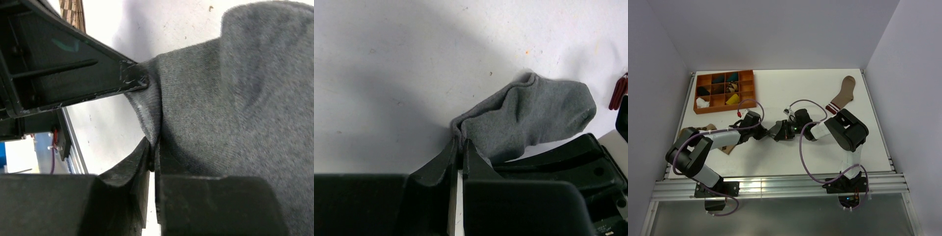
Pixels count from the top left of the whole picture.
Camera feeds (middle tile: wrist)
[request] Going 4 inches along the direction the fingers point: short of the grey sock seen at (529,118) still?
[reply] no
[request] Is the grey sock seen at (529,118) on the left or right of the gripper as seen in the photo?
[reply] right
